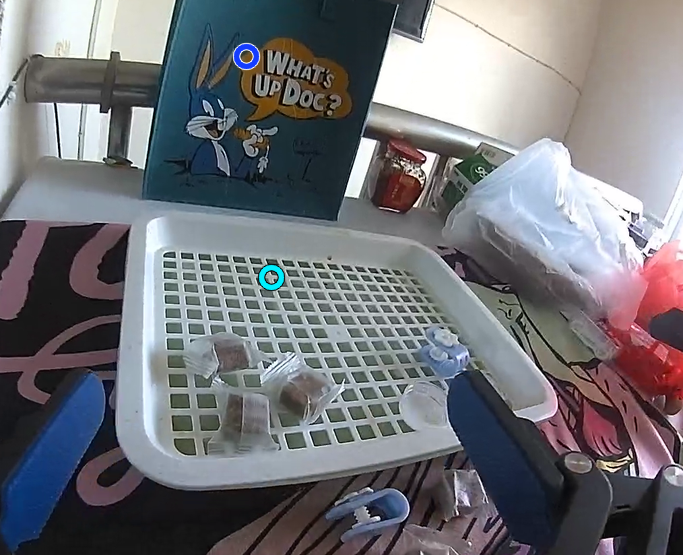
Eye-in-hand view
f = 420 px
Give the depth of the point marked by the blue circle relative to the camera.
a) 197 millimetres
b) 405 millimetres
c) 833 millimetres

b)

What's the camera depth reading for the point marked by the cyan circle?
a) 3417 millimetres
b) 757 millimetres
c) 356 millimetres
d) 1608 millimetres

c)

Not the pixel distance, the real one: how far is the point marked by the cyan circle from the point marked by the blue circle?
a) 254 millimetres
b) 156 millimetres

a)

